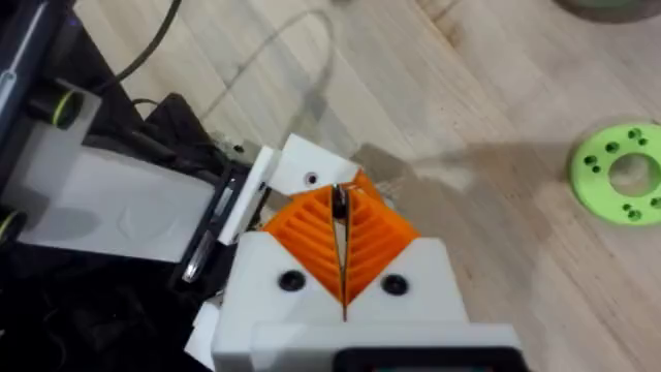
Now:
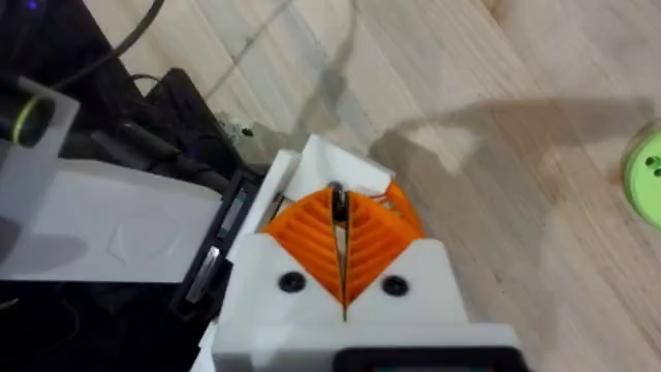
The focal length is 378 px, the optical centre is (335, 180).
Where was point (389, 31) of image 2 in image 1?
[363, 57]
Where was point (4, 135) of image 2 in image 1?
[44, 118]
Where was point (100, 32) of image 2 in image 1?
[106, 64]
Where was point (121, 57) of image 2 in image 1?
[123, 83]
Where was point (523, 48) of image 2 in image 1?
[476, 68]
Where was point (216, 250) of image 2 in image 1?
[210, 234]
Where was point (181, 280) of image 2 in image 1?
[178, 260]
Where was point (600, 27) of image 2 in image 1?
[538, 49]
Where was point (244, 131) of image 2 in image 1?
[235, 148]
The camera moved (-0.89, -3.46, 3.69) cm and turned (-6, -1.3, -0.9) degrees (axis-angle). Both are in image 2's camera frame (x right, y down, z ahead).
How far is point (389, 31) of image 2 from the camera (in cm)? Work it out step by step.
In image 1: (363, 57)
Lens distortion: small
Without the rotation = (363, 57) rotated by (6, 1.3, 0.9) degrees = (375, 12)
Parallax in y = 12 − 31 = -19 px
Pixels from centre = 12 − 180 = -168 px
Depth = (focal length × move down − pixels from centre × move ahead) / parallax = (378 × (-3.46) − (-168) × 3.69) / (-19) = (-1307.88 − (-619.92)) / (-19) = -687.96 / (-19) = 36.2 cm
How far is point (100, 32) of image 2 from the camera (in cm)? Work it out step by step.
In image 1: (106, 64)
Lens distortion: small
Without the rotation = (106, 64) rotated by (6, 1.3, 0.9) degrees = (111, 17)
Parallax in y = 17 − 32 = -15 px
Pixels from centre = 17 − 180 = -163 px
Depth = (focal length × move down − pixels from centre × move ahead) / parallax = (378 × (-3.46) − (-163) × 3.69) / (-15) = (-1307.88 − (-601.47)) / (-15) = -706.41 / (-15) = 47.1 cm
